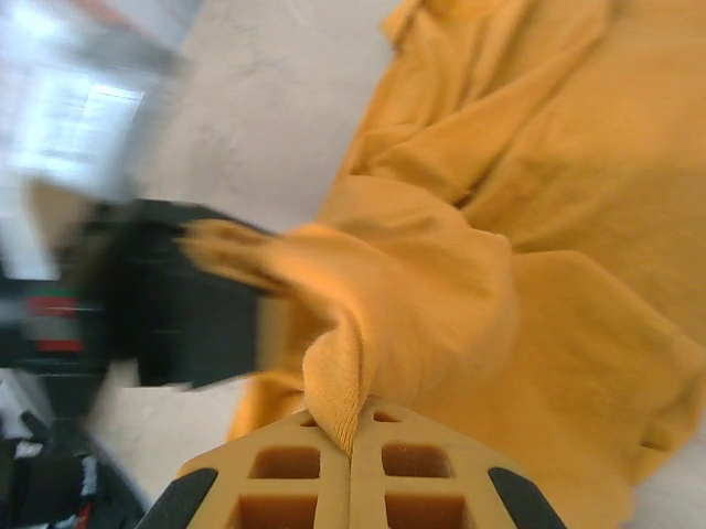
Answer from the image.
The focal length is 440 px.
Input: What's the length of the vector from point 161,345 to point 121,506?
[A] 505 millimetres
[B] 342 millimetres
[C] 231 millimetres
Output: B
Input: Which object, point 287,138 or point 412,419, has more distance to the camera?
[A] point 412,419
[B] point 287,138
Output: B
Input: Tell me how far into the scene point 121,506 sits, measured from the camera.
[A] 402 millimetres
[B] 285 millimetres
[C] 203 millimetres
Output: A
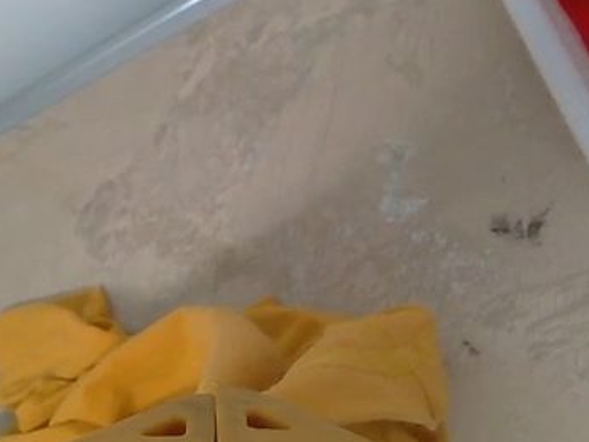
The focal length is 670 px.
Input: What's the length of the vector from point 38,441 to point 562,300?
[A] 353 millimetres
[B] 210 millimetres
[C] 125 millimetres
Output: A
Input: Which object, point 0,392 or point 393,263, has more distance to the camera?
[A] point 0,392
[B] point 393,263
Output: A
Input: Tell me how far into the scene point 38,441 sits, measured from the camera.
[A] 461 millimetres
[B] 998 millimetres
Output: A
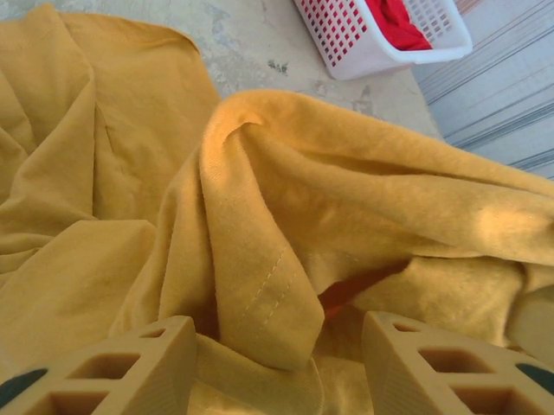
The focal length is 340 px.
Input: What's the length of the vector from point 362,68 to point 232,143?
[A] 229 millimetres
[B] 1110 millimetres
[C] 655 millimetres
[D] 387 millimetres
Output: D
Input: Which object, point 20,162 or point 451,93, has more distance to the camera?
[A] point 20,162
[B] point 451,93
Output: B
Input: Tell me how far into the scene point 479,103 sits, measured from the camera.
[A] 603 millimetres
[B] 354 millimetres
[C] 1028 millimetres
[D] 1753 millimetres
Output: A
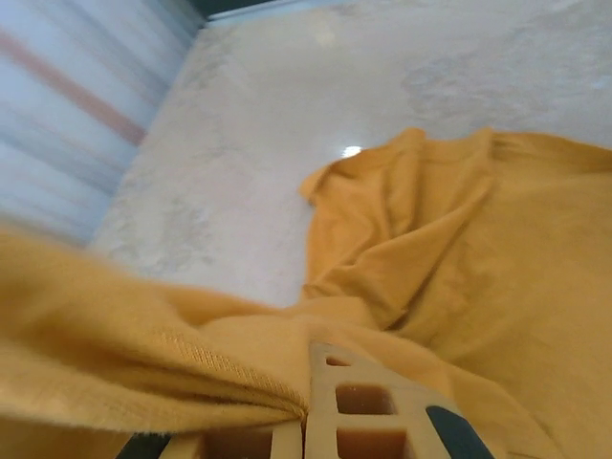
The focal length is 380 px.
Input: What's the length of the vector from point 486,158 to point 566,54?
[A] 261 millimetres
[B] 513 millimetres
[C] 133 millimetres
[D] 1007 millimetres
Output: C
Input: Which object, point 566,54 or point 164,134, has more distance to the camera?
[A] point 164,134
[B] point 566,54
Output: A
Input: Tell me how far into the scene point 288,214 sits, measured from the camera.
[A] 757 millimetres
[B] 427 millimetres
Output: B
